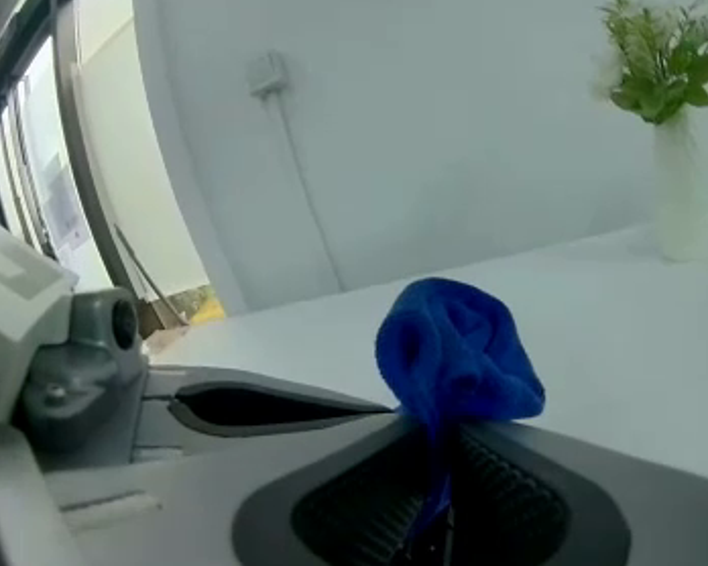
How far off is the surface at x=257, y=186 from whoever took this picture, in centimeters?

74.0 centimeters

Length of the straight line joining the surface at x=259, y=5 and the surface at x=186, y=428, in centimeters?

84.0 centimeters

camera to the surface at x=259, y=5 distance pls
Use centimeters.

56.7 centimeters

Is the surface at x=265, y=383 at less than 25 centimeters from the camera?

yes

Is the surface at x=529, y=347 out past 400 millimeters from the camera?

no

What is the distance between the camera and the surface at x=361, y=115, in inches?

23.8 inches

